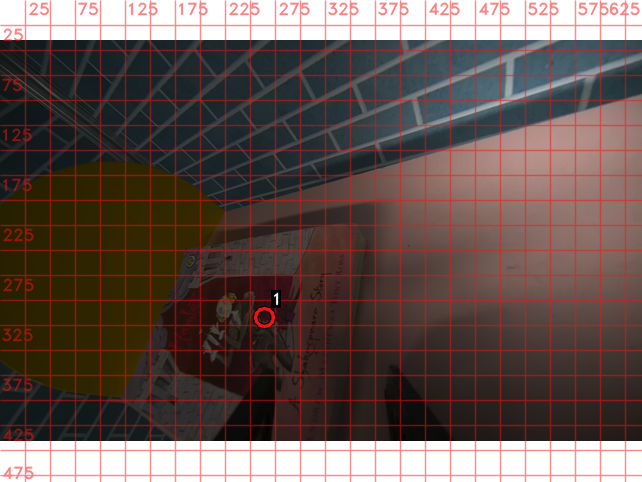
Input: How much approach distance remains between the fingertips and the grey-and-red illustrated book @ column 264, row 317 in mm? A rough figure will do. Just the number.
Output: 51
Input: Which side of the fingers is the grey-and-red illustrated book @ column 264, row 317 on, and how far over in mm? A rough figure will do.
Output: 38 to the left
